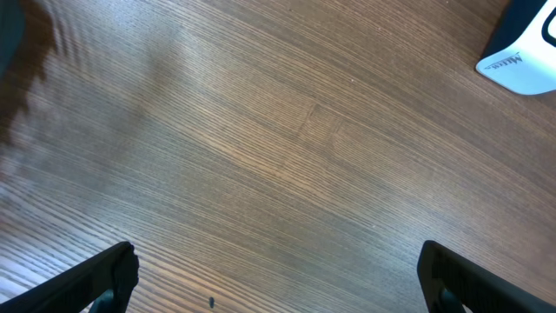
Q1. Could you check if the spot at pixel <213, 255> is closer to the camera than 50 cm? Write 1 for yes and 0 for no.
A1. 1

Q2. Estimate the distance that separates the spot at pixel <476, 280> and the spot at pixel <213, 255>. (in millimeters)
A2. Straight line: 288 mm.

